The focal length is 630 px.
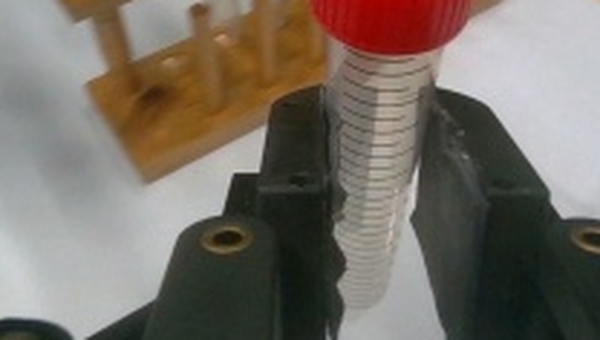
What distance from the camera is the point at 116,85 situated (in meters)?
0.307

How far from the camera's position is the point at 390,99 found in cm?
7.3

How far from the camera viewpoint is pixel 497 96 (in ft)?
1.069

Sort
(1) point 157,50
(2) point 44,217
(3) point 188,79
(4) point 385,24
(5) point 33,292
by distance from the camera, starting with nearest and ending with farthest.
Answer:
(4) point 385,24 < (5) point 33,292 < (2) point 44,217 < (3) point 188,79 < (1) point 157,50

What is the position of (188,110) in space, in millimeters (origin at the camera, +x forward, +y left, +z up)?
(304, 54, 29)

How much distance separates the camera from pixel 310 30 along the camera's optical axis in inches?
12.13

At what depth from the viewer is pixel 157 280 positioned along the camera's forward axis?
264mm

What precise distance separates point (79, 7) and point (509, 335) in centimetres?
22.1

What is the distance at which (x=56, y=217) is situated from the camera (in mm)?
285

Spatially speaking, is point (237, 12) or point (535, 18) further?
point (535, 18)

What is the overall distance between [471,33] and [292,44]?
4.26 inches

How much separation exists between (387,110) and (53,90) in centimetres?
30.0

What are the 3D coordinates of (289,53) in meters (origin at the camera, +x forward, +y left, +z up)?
(0.327, 0.005, 0.062)

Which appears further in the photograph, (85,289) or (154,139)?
(154,139)

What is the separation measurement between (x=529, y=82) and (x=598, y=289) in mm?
291

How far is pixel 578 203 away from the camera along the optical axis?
0.282 metres

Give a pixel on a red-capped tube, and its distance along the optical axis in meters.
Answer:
[382,73], 0.070 meters

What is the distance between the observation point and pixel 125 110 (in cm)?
30.5
